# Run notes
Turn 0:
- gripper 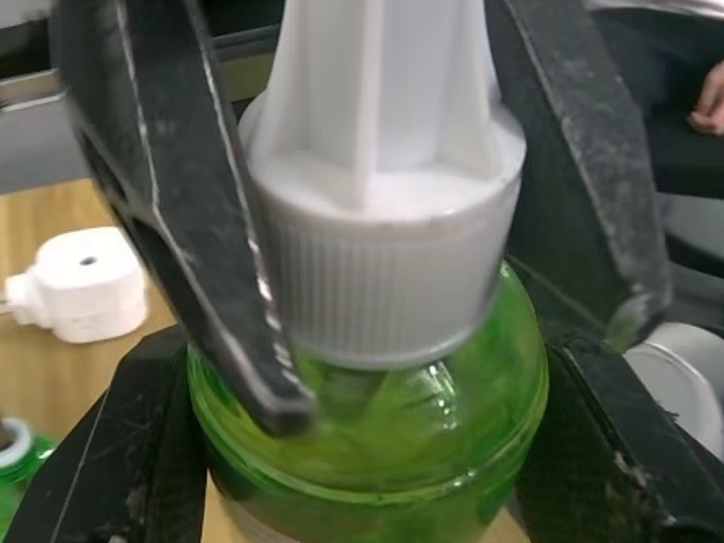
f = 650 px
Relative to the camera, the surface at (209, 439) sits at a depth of 68mm.
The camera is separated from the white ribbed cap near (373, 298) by 55mm.
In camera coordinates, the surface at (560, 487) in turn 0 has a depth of 71mm.
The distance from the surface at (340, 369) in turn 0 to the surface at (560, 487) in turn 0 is 29mm.
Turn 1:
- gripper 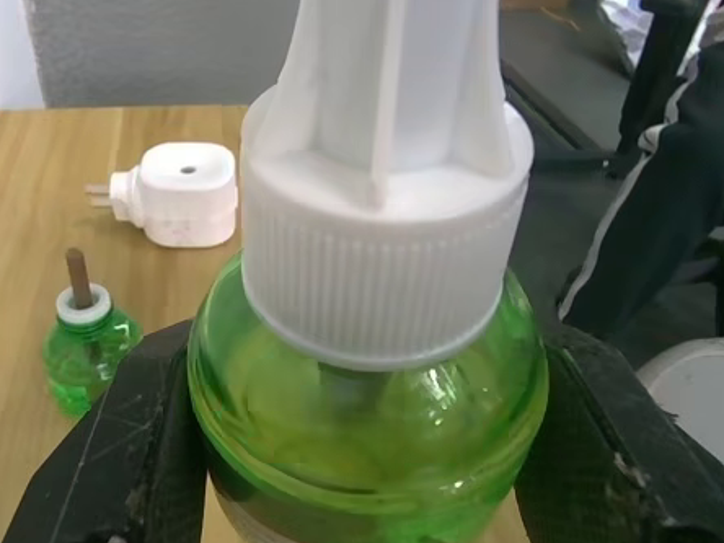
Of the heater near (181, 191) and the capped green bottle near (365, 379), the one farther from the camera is the heater.
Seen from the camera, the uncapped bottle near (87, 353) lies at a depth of 240mm.
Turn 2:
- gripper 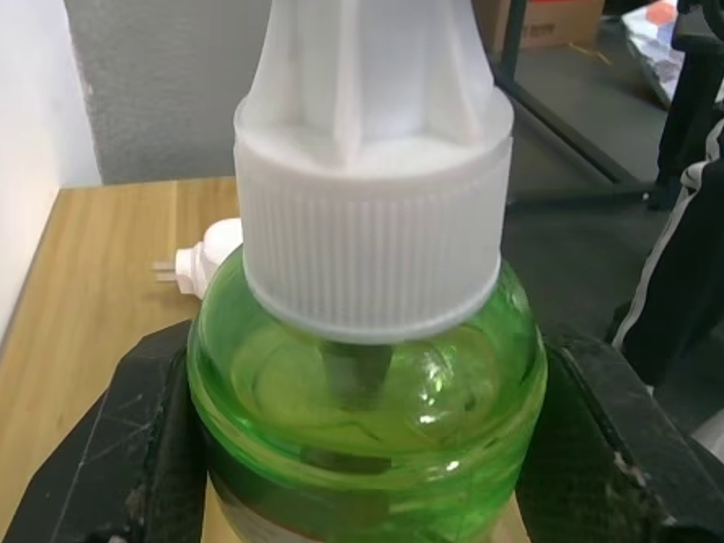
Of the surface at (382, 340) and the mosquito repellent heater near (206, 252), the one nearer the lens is the surface at (382, 340).
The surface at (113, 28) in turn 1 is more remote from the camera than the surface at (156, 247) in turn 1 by 220mm.
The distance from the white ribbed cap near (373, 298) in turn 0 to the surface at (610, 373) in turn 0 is 31mm.
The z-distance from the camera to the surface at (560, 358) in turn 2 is 75mm.
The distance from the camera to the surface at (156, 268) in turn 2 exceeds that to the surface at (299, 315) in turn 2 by 313mm.
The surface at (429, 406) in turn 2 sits 64mm from the camera.
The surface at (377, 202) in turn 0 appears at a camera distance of 52mm.
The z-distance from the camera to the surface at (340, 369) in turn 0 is 60mm.
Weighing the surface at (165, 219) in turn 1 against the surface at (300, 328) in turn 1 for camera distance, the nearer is the surface at (300, 328) in turn 1.
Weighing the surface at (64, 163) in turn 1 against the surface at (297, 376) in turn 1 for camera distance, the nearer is the surface at (297, 376) in turn 1.
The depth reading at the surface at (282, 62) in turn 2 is 59mm.
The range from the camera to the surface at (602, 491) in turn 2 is 66mm.
